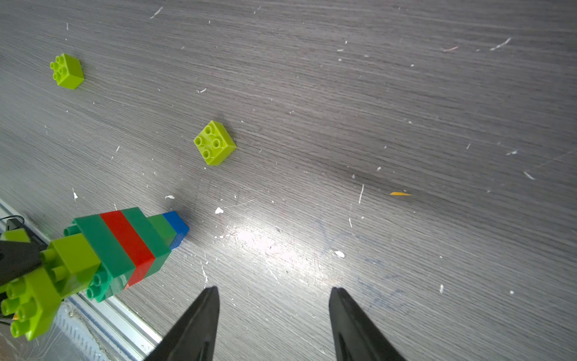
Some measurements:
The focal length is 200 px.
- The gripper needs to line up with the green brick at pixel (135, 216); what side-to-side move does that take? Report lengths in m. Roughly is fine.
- 0.15 m to the left
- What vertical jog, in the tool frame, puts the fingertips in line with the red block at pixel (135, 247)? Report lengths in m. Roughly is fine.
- 0.05 m down
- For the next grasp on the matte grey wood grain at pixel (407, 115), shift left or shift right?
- Right
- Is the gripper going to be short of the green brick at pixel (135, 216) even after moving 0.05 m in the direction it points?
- Yep
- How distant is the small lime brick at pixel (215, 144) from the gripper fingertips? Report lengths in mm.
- 161 mm
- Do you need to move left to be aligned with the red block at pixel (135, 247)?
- Yep
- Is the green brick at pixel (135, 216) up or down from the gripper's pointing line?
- Down
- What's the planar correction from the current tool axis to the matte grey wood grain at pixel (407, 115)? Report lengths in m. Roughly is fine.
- 0.10 m to the right, then 0.06 m up
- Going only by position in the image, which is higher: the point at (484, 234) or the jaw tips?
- The point at (484, 234)
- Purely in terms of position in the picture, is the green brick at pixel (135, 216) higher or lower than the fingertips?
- Higher
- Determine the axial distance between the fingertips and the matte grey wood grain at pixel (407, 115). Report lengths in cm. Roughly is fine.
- 11 cm
